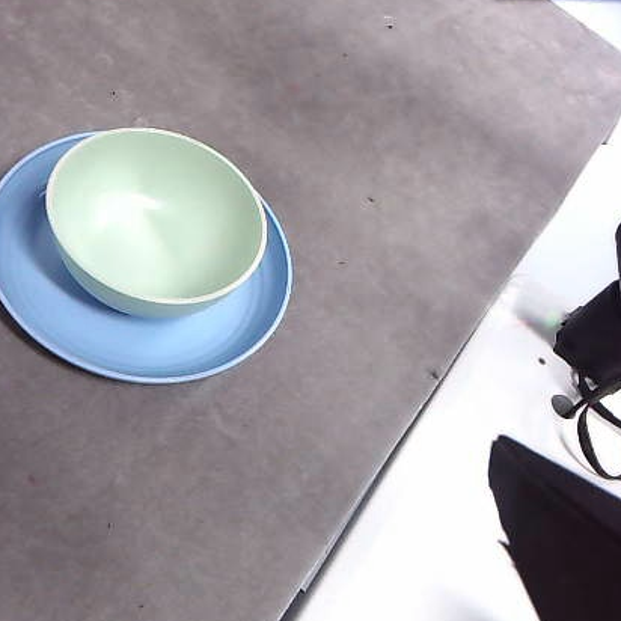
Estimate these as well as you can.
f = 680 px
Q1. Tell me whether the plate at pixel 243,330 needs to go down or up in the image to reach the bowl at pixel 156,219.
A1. Up

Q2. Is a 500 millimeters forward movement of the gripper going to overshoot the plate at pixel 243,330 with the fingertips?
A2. Yes

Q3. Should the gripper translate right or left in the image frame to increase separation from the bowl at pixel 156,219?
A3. Right

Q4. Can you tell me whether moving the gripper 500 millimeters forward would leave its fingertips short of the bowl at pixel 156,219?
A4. No

